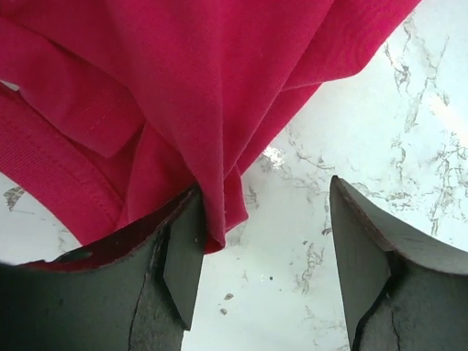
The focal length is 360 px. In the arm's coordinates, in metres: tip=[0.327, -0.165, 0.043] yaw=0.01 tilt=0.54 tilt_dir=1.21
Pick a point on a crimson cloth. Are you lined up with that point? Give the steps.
Crimson cloth: at (161, 46)
Spot straight below the gripper: (257, 160)
Gap right in the image ≈ -0.035 m
Gap up in the image ≈ 0.058 m
Image right, in the arm's axes = (cos(yaw), sin(yaw)) = (cos(0.01), sin(0.01)) = (1.000, 0.010)
Image up, in the arm's axes = (-sin(yaw), cos(yaw)) = (-0.010, 1.000)
Move = gap right · image right + gap up · image up = -0.035 · (1.000, 0.010) + 0.058 · (-0.010, 1.000) = (-0.036, 0.058) m
New position = tip + move = (0.327, -0.165) + (-0.036, 0.058) = (0.291, -0.107) m
Length of the move = √((-0.036)² + 0.058²) = 0.068 m
Lined up (within 0.02 m)? 0.068 ≥ 0.02, so no
